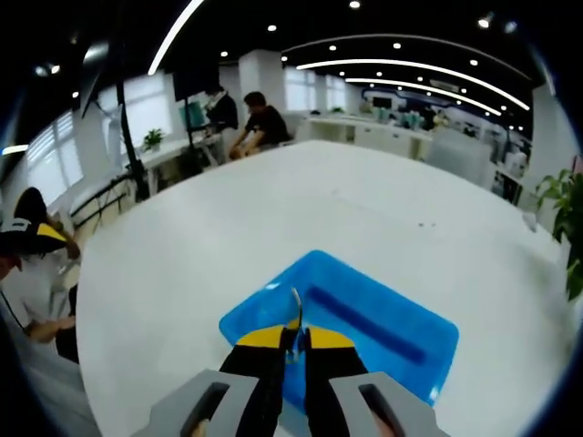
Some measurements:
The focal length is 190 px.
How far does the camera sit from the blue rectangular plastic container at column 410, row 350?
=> 0.4 feet
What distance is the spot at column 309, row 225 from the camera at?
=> 1.1 feet
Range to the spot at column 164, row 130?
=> 8.7 feet
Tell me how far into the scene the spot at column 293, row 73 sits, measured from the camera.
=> 11.7 feet
